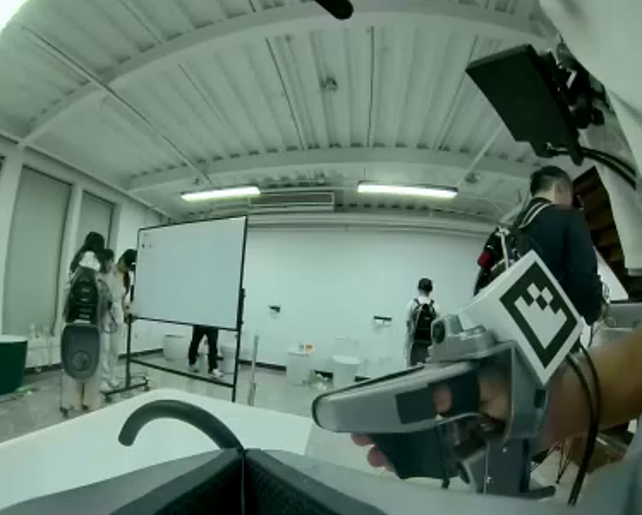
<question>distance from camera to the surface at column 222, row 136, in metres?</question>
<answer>3.618 metres</answer>
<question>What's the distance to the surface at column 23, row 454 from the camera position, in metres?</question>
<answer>0.352 metres</answer>
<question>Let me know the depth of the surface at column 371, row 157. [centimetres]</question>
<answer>406.7 centimetres</answer>
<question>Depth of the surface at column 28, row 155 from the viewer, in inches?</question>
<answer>93.9 inches</answer>
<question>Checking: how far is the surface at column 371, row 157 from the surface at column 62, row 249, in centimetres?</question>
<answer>524.7 centimetres</answer>
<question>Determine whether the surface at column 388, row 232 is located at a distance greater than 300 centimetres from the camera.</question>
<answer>yes</answer>
